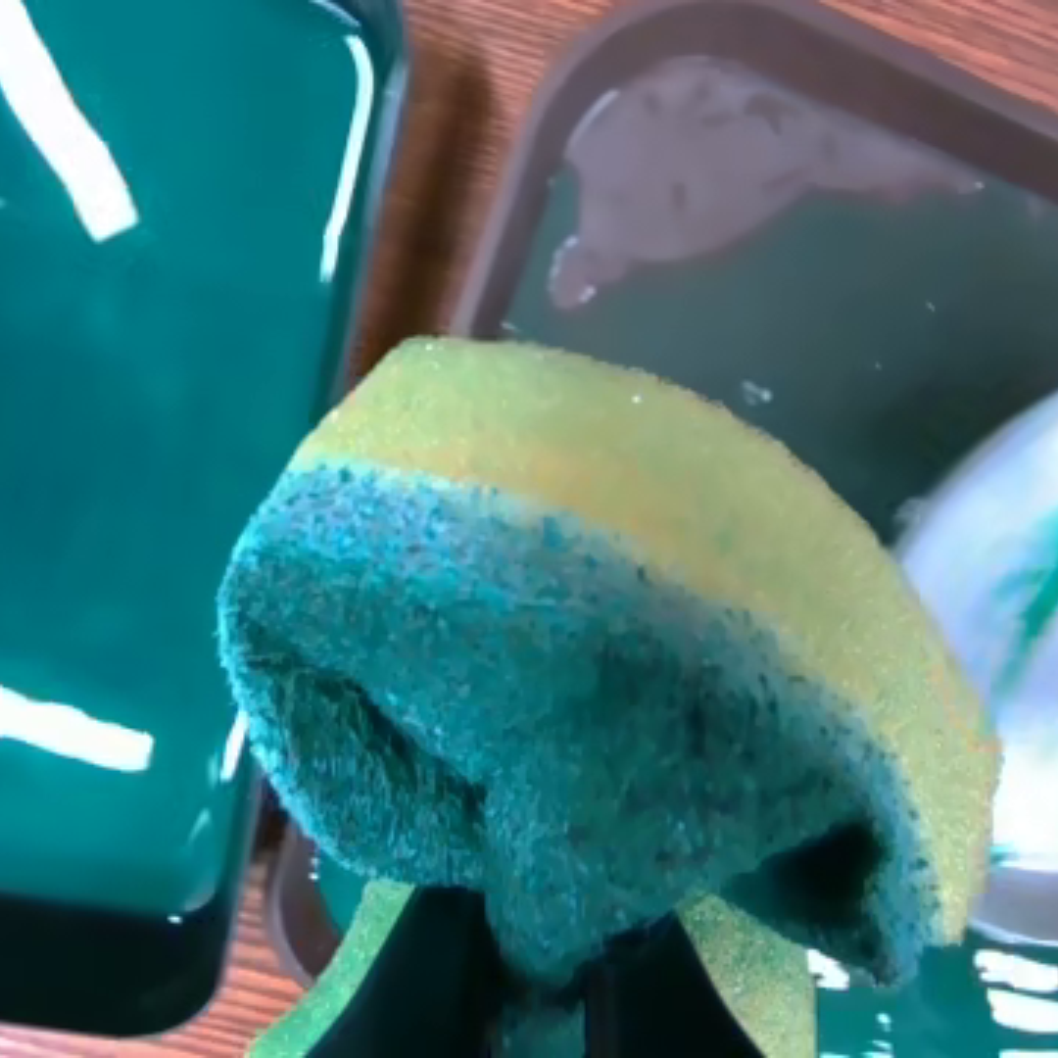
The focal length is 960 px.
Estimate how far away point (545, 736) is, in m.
0.072
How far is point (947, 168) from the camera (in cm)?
23.7
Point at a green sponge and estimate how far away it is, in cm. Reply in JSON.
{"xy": [606, 700], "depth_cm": 6.9}
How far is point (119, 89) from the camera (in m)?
0.215
